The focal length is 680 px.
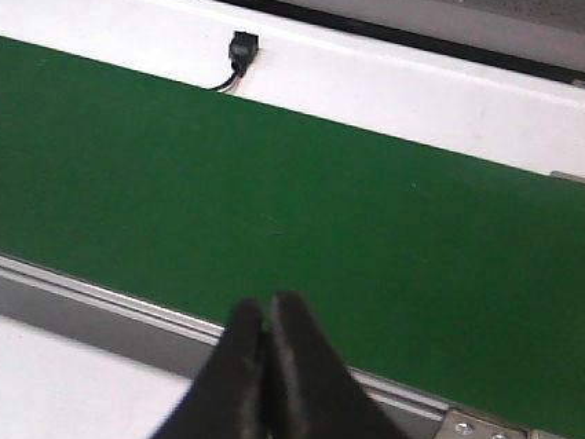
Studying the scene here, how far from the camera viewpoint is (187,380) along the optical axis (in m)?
0.377

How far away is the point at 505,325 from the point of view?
1.082 feet

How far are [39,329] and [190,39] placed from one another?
0.270 metres

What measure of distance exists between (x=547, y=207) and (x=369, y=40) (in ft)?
0.790

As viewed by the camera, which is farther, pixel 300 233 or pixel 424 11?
pixel 424 11

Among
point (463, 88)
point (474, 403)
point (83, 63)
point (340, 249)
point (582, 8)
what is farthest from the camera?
point (463, 88)

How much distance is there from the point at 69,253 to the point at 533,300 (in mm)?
228

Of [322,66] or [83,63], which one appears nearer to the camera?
[83,63]

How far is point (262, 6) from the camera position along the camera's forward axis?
1.873 ft

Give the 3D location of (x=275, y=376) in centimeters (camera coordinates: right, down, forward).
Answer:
(-0.2, 2.0, 9.1)

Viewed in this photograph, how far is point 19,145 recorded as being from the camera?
37.7 cm

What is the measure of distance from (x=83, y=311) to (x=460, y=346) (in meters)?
0.187

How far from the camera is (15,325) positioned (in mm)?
388

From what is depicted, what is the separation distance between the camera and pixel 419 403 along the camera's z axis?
1.022 feet

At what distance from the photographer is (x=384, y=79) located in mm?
528

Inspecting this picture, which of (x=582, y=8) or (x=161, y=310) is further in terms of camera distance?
(x=582, y=8)

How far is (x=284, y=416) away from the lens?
0.086 metres

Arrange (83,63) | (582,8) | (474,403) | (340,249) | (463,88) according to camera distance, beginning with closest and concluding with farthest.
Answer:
(474,403) < (340,249) < (83,63) < (582,8) < (463,88)

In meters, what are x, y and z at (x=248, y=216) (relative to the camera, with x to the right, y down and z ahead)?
(-0.023, -0.001, 0.357)

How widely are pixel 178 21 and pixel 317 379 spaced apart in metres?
0.517

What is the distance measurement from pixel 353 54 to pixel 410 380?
311 mm

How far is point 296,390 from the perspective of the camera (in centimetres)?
8.5

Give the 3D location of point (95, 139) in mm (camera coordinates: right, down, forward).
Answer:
(-113, -46, 382)
